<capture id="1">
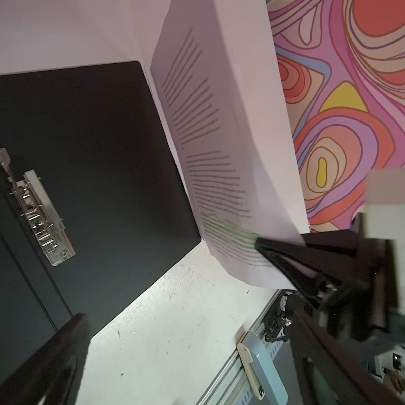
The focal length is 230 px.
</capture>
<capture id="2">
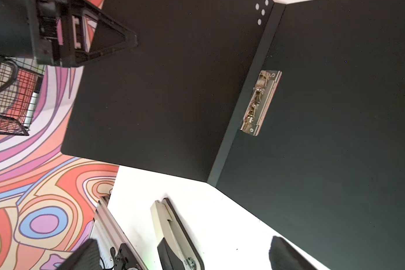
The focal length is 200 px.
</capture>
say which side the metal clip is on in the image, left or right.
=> right
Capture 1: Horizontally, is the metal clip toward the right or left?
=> left
